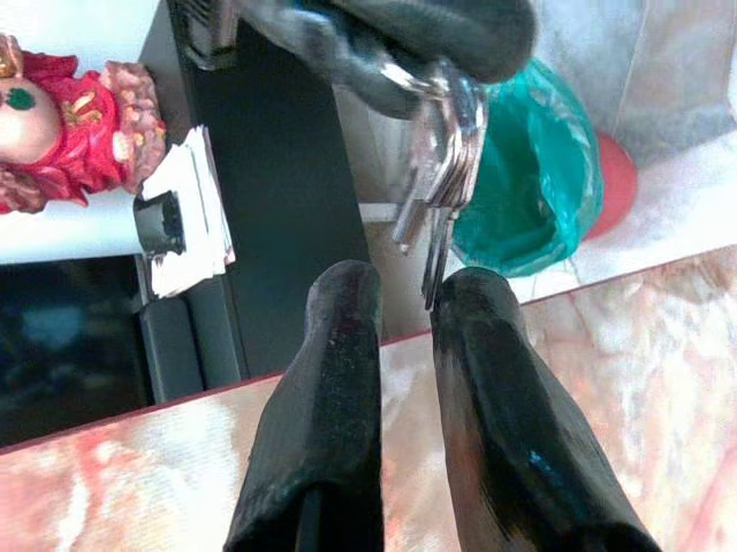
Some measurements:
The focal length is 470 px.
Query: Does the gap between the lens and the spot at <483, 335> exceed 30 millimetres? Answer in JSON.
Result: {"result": true}
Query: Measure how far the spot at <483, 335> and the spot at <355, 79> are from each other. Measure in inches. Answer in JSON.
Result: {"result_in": 2.1}
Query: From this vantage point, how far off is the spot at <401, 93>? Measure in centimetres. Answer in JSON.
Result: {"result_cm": 8.1}
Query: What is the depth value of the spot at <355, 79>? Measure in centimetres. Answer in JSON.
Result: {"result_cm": 8.5}
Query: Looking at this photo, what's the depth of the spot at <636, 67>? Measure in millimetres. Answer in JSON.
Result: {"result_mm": 750}
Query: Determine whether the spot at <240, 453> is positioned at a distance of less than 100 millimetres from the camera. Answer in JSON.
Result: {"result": false}
